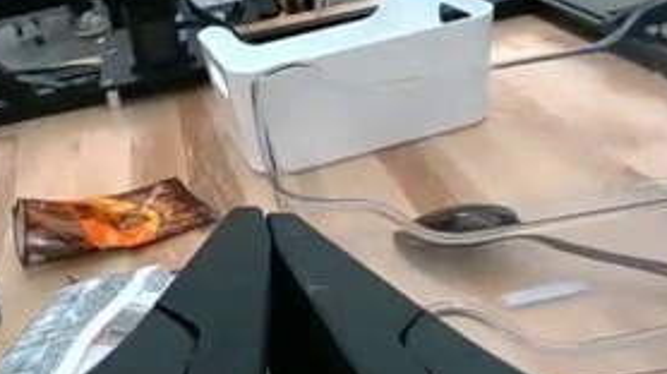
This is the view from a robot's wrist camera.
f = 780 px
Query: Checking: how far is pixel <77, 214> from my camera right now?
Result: Somewhere near 49.3 centimeters.
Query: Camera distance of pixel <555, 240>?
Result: Around 44.6 centimeters.
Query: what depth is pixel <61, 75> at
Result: It's about 76.5 centimeters away.
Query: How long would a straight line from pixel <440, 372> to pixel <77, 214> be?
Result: About 46.2 centimeters apart.
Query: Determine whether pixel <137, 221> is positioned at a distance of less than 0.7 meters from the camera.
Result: yes
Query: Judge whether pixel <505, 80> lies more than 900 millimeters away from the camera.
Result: no
